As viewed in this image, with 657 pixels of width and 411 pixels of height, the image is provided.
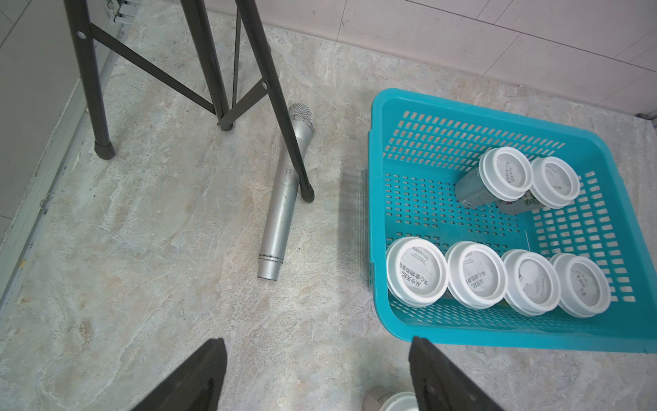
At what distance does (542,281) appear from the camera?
10.72 inches

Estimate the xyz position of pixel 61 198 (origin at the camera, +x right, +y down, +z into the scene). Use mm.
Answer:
(-310, -18, 275)

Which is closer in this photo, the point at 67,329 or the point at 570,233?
the point at 67,329

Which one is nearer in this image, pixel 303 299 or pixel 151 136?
pixel 303 299

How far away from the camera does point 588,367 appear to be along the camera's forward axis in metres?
0.332

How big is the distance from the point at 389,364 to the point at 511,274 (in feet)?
0.574

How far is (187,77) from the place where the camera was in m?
0.354

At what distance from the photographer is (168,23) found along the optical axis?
377 mm

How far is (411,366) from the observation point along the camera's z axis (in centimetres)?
9.3

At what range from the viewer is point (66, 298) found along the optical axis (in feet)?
0.813

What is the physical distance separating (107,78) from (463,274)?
53.5cm

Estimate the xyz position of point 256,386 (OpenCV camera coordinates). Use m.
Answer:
(-0.070, 0.179, 0.254)

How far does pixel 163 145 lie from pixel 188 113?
57 mm

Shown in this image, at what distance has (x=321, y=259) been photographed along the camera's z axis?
309 mm

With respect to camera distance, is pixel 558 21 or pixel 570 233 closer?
pixel 570 233

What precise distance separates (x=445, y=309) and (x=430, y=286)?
4.1 centimetres

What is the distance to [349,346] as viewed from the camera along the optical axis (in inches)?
11.18

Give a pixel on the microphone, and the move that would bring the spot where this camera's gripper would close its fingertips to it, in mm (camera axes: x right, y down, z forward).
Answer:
(284,199), offset (-46, -68, 198)
